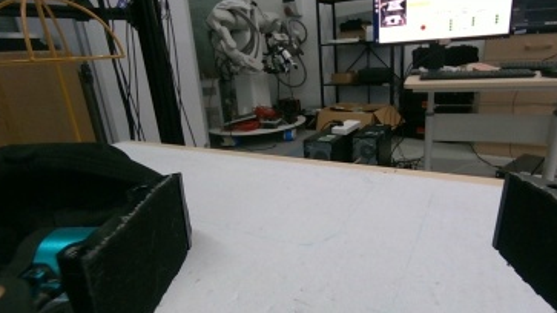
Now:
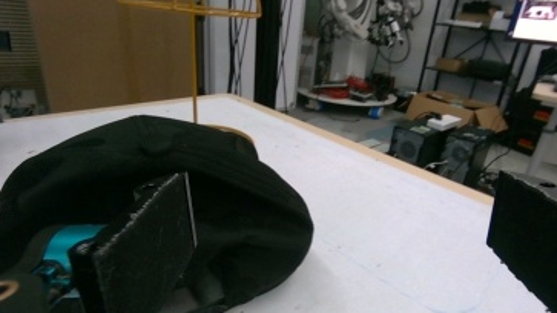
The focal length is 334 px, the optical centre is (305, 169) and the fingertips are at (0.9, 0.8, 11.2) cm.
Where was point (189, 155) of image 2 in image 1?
[54, 158]
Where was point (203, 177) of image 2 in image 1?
[71, 173]
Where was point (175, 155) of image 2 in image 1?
[40, 159]
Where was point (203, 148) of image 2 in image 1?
[67, 150]
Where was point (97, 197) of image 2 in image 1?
out of view
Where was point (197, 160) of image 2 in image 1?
[62, 160]
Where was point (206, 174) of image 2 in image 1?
[74, 170]
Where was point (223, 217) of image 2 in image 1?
[98, 203]
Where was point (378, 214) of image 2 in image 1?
[263, 195]
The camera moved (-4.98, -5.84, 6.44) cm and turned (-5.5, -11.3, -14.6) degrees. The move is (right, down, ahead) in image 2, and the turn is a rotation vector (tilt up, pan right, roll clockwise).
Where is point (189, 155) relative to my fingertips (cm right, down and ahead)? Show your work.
Same point in image 1: (54, 158)
Lens distortion: small
Corrected for the turn = (54, 158) rotated by (5.5, 11.3, 14.6) degrees = (155, 80)
Shift in y = 80 - 155 = -75 px
Pixels from centre = 80 - 169 = -89 px
Depth = (focal length · move down - pixels from centre · move ahead) / shift = (334 · (-5.84) - (-89) · 6.44) / (-75) = (-1950.56 - (-573.16)) / (-75) = -1377.4 / (-75) = 18.4 cm
Right of the camera = (x - centre x) · depth / focal length = (189 - 305) · 18.4 / 334 = -6.4 cm
Down from the camera = (y - centre y) · depth / focal length = (155 - 169) · 18.4 / 334 = -0.8 cm
From the fingertips = (right, down, depth) - fingertips = (-6.4, -0.8, 18.4) - (0.9, 0.8, 11.2) = (-7.3, -1.6, 7.2) cm
Between the fingers? no
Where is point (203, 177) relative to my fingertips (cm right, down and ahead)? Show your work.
Same point in image 1: (71, 173)
Lens distortion: small
Corrected for the turn = (71, 173) rotated by (5.5, 11.3, 14.6) degrees = (165, 97)
Shift in y = 97 - 177 = -80 px
Pixels from centre = 97 - 169 = -72 px
Depth = (focal length · move down - pixels from centre · move ahead) / shift = (334 · (-5.84) - (-72) · 6.44) / (-80) = (-1950.56 - (-463.68)) / (-80) = -1486.88 / (-80) = 18.6 cm
Right of the camera = (x - centre x) · depth / focal length = (203 - 305) · 18.6 / 334 = -5.7 cm
Down from the camera = (y - centre y) · depth / focal length = (177 - 169) · 18.6 / 334 = 0.4 cm
From the fingertips = (right, down, depth) - fingertips = (-5.7, 0.4, 18.6) - (0.9, 0.8, 11.2) = (-6.6, -0.4, 7.4) cm
Between the fingers? no
